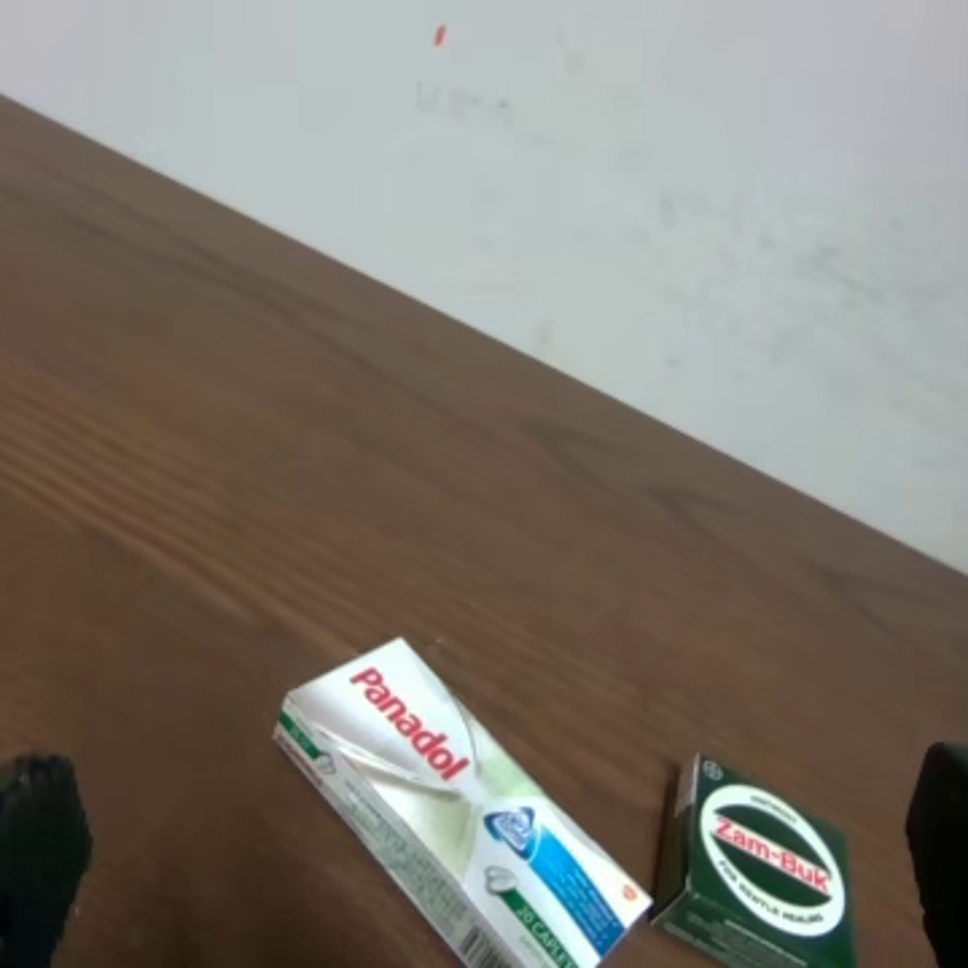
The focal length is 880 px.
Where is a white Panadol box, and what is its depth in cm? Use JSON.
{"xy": [528, 899], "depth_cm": 24.5}
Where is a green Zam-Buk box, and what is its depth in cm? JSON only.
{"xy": [754, 902], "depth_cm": 28.0}
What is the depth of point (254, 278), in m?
0.557
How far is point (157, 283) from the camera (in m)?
0.509
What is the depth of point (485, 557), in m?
0.415
